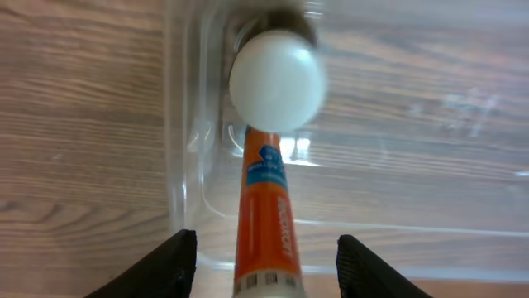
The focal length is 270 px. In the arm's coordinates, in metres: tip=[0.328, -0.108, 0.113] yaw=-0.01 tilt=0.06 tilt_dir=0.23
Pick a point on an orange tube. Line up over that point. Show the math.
Orange tube: pixel (264, 215)
Where the gripper would land: (257, 152)
Gap right in the image ≈ 0.002 m
Gap up in the image ≈ -0.008 m
Image right, in the arm's axes = (cos(yaw), sin(yaw)) = (cos(-0.01), sin(-0.01)) = (1.000, -0.010)
Image up, in the arm's axes = (-sin(yaw), cos(yaw)) = (0.010, 1.000)
Move = gap right × image right + gap up × image up = 0.002 × (1.000, -0.010) + (-0.008) × (0.010, 1.000) = (0.002, -0.008) m
New position = tip + move = (0.328, -0.108) + (0.002, -0.008) = (0.330, -0.116) m
Length of the move = √(0.002² + (-0.008)²) = 0.008 m
Lined up before moving (within 0.02 m)? 0.008 < 0.02, so yes
